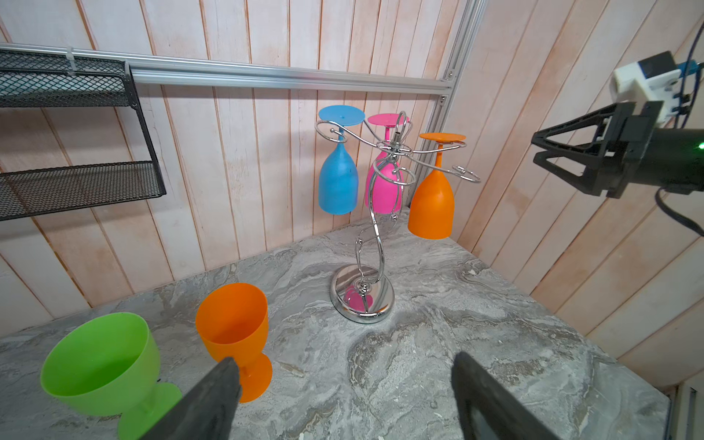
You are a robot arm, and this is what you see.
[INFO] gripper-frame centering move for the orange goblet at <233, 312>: left: 6.1 inches, then down: 6.7 inches
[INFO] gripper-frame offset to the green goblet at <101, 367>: left: 11.2 inches, then down: 7.1 inches, then forward: 5.2 inches
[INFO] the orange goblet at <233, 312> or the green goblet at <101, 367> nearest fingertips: the orange goblet
